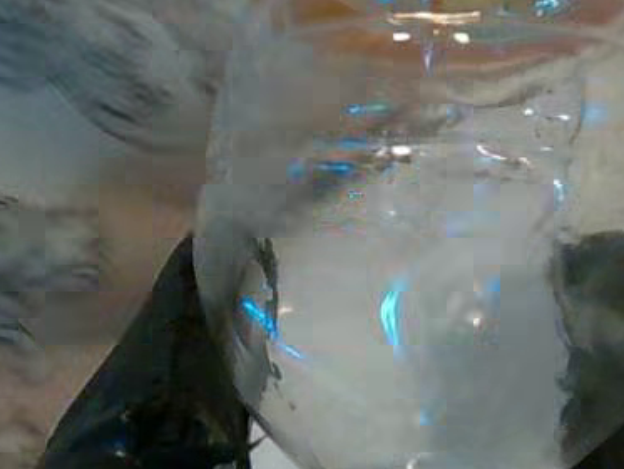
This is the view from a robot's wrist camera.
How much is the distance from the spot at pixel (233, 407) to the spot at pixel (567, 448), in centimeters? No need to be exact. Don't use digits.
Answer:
Three centimetres
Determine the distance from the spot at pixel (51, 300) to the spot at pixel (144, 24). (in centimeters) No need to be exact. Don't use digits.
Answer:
Thirteen centimetres
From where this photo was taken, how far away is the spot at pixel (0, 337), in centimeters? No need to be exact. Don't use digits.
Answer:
Thirty centimetres
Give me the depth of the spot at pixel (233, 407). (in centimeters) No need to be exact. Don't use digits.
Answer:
Seven centimetres
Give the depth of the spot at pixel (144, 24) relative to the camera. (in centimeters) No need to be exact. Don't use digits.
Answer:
Thirty-two centimetres
